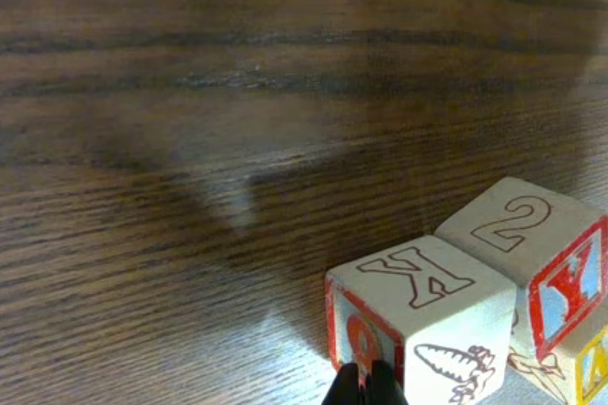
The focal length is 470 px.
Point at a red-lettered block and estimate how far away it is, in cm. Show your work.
Position in the image: (526, 228)
Edge pixels: (490, 187), (586, 315)
Size in pixels = √((586 − 490)² + (315 − 187)²) = 160 px
Real size ≈ 4.1 cm
Distance = focal length × real size / size in pixels = 470 × 4.1 / 160 = 12.0 cm
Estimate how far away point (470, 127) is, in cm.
11.7
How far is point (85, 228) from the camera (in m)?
0.075
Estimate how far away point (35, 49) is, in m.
0.064
